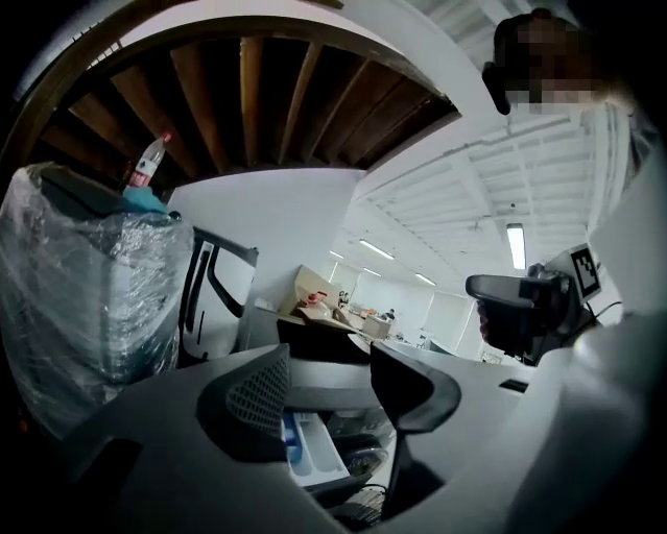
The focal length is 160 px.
### Is the separation between the point at <358, 130> and the camera under 300 centimeters? Yes or no?
yes

### I need the actual distance from the point at <433, 318> to the point at <190, 315>, not the on-screen one. In centimeters, please. Tell me briefly.
~688.1 centimeters

### Of the two, the point at <468, 269> and the point at <271, 193>, which is closest to the camera? Answer in a sentence.
The point at <271, 193> is the nearer one.

### When you look at this picture and think about how far things are from the camera, which would you say is nearer, the point at <274, 336> or the point at <450, 153>? Answer in a sentence.
The closer one is the point at <274, 336>.

### closest to cam between the point at <433, 318> and the point at <190, 315>? Answer in a sentence.
The point at <190, 315> is closer to the camera.

### distance from the point at <450, 153> to the point at <468, 269> (centimeters)? Tell me briefly.
361.0 centimeters

